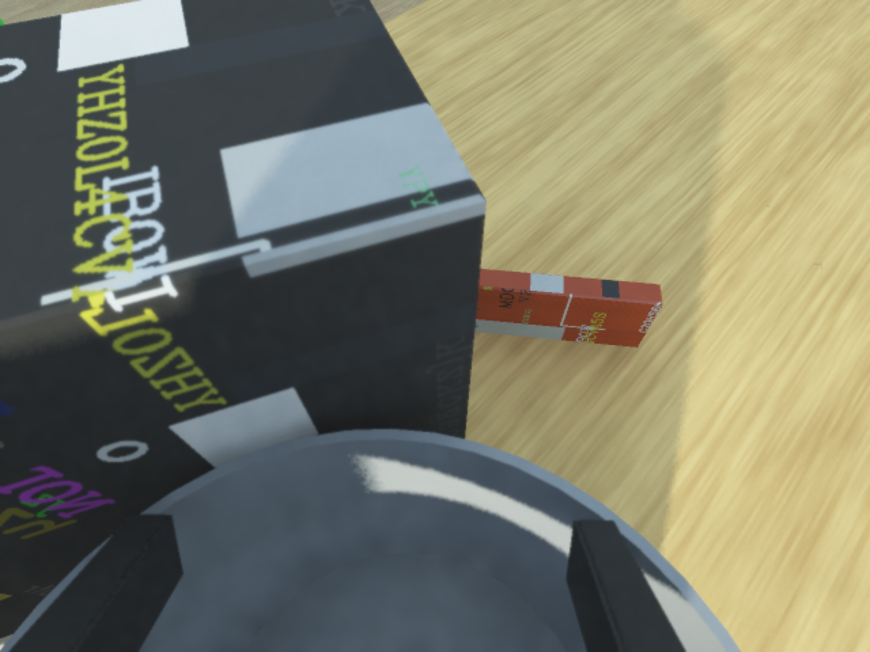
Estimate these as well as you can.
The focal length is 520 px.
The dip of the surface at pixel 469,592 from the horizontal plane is 0°.
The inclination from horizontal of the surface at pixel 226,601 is 86°.
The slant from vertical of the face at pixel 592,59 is 90°.
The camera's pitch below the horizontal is 57°.
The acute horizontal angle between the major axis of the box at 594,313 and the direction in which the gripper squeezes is 7°.
